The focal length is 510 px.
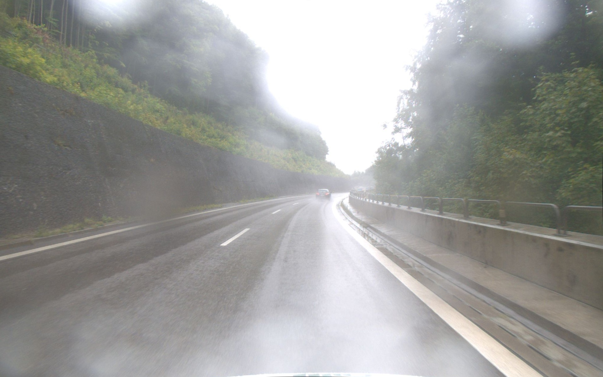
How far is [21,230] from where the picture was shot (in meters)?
13.9

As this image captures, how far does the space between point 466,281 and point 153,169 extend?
22404mm

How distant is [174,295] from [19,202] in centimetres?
920

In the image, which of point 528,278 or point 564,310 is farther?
point 528,278

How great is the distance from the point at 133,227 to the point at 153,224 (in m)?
2.17

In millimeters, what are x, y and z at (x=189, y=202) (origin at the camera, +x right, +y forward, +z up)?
(-7532, 32659, -1053)

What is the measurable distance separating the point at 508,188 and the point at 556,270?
1221 centimetres

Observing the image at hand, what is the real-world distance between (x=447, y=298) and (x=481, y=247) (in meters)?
2.86

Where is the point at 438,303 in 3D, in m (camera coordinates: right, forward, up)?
(1.80, 6.89, -1.53)

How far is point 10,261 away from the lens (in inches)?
404

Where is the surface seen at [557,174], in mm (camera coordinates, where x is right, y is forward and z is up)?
(8654, 17497, 366)

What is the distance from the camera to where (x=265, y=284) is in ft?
26.7

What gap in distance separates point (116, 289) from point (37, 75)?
46.7ft

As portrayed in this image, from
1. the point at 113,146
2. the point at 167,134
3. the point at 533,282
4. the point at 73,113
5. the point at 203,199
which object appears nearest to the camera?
the point at 533,282

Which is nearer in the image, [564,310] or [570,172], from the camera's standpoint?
[564,310]

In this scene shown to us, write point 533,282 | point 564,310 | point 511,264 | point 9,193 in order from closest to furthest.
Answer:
point 564,310 → point 533,282 → point 511,264 → point 9,193

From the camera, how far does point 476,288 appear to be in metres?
7.78

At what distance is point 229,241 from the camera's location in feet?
48.8

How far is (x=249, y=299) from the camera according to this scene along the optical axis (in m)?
6.86

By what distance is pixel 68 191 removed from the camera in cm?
1713

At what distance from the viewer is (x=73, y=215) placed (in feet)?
55.8

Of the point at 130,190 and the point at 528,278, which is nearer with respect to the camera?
the point at 528,278

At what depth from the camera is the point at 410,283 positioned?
27.4 feet
